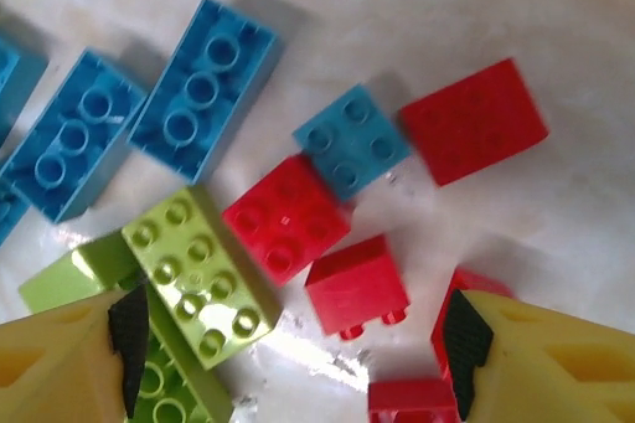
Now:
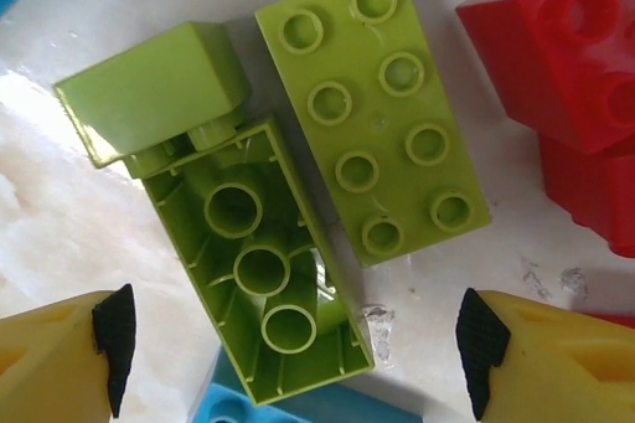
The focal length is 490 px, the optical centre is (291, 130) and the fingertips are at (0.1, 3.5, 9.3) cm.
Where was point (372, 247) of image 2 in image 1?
[202, 357]
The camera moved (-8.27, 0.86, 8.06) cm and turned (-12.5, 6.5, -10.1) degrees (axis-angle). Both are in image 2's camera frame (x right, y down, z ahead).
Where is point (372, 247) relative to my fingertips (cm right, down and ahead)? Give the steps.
Match in image 1: (202, 357)
Lens distortion: small
Corrected for the turn = (202, 357) rotated by (12.5, -6.5, 10.1) degrees = (123, 220)
Shift in x = 123 − 372 = -249 px
Pixels from centre = 123 − 291 = -168 px
Depth = (focal length × move right − pixels from centre × move ahead) ÷ shift = (490 × (-8.27) − (-168) × 8.06) ÷ (-249) = (-4052.3 − (-1354.08)) ÷ (-249) = -2698.22 ÷ (-249) = 10.8 cm
Right of the camera = (x − centre x) × depth ÷ focal length = (372 − 291) × 10.8 ÷ 490 = 1.8 cm
Down from the camera = (y − centre y) × depth ÷ focal length = (247 − 130) × 10.8 ÷ 490 = 2.6 cm
Offset = (right, down, depth) − fingertips = (1.8, 2.6, 10.8) − (0.1, 3.5, 9.3) = (1.7, -0.9, 1.5) cm
Would closing now pinch that exact spot? no
